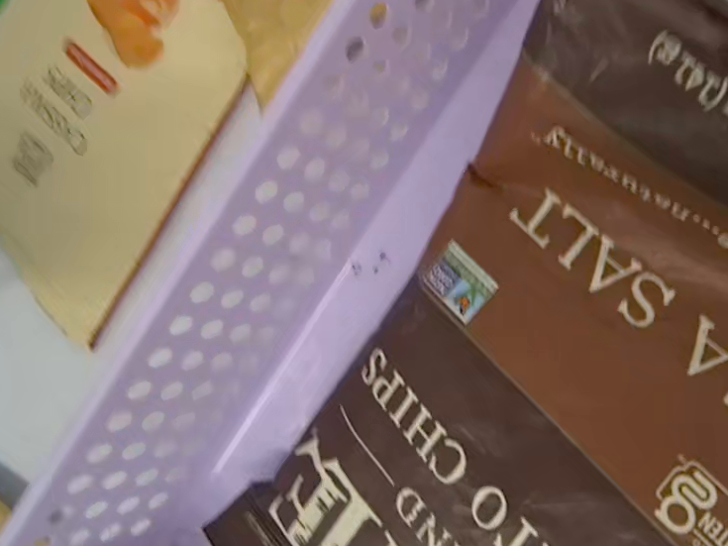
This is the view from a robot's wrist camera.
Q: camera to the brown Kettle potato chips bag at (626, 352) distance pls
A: It's roughly 198 millimetres from the lens.
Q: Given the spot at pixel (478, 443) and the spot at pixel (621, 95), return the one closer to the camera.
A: Looks like the spot at pixel (621, 95).
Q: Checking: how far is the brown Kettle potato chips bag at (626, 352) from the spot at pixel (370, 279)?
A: Best guess: 135 millimetres.
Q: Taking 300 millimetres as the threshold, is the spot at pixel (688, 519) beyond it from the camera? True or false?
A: false
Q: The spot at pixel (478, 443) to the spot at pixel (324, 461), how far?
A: It comes to 67 millimetres.
